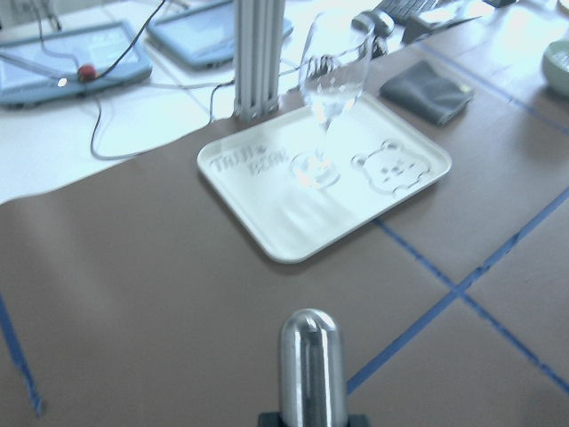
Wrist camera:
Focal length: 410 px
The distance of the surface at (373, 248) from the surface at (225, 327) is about 7.8 in.
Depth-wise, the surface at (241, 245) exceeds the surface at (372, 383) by 3.7 in.
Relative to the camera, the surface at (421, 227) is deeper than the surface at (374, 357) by 4.5 in.
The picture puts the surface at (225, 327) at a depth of 16.3 in.
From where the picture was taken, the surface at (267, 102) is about 24.8 in away.
